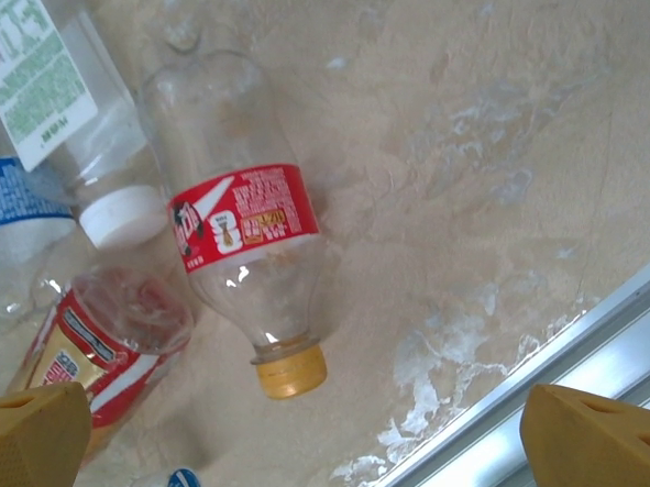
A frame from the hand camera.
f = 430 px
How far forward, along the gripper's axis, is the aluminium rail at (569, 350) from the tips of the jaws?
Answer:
3.2 in.
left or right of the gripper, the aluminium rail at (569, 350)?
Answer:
Right.
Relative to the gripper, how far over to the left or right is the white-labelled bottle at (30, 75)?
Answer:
Left 5.5 in.
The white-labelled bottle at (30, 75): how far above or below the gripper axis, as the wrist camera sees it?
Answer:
Up 2.1 in.
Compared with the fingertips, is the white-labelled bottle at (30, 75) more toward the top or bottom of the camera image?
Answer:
Top.
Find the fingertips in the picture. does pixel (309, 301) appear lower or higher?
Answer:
Higher.
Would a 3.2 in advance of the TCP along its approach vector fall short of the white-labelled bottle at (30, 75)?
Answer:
Yes.
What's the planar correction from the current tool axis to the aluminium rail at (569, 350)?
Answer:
Right 4.5 in, down 2.1 in.
